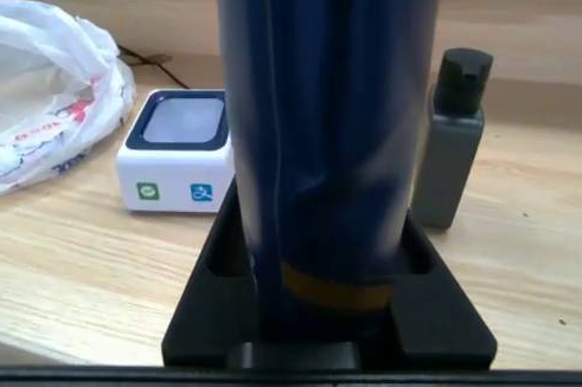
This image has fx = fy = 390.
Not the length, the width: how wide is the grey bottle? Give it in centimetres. That'd be about 3.4 centimetres.
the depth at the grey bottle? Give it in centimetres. Roughly 26.0 centimetres from the viewpoint.
